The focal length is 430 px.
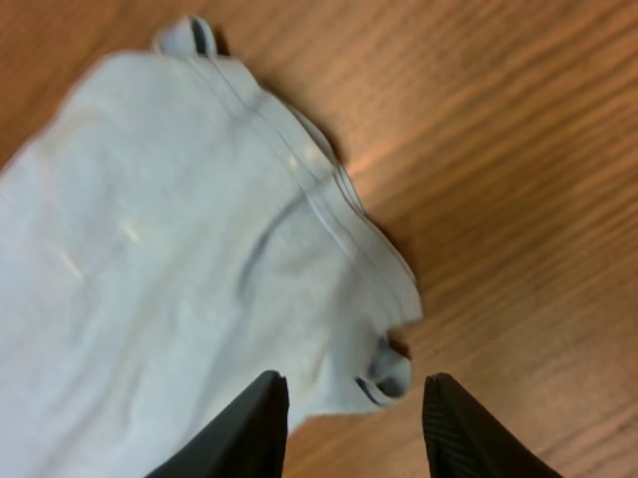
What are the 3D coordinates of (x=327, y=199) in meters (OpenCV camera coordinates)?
(0.004, -0.018, 0.194)

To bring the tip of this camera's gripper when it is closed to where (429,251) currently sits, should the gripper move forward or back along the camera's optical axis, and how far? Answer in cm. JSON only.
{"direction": "forward", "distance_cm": 9.8}

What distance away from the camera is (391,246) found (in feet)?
0.64

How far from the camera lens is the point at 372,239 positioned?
0.641 ft

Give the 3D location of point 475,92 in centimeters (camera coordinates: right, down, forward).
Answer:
(6.6, -6.2, 17.6)

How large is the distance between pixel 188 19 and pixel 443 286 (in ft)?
0.54

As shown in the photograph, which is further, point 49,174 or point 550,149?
point 49,174

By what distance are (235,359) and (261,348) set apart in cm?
1.5

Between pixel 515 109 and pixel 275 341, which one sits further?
pixel 275 341

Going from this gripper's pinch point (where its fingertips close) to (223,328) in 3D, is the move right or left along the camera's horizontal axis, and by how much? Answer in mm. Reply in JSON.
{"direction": "left", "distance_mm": 54}

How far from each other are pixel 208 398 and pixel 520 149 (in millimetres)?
193

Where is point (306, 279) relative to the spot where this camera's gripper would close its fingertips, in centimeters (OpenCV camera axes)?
(-1.3, -1.6, 10.7)

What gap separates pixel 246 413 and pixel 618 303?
0.593 feet

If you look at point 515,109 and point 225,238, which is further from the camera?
point 225,238

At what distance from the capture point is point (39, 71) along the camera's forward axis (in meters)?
0.21

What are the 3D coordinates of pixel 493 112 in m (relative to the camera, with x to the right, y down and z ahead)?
(0.074, -0.054, 0.176)

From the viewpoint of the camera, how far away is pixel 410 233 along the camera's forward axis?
0.633 ft

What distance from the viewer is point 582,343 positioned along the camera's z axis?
0.19 m

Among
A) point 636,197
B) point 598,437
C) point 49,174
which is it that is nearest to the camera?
point 636,197

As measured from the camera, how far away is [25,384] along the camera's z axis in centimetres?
25.1

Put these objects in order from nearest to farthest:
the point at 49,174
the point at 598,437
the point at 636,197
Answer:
1. the point at 636,197
2. the point at 598,437
3. the point at 49,174

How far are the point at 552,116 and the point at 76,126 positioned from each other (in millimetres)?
216

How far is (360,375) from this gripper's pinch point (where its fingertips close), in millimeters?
118

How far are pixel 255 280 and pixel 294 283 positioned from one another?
0.74 inches

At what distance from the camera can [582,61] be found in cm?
16.6

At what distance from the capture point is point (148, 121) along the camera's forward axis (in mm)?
201

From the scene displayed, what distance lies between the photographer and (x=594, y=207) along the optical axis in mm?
175
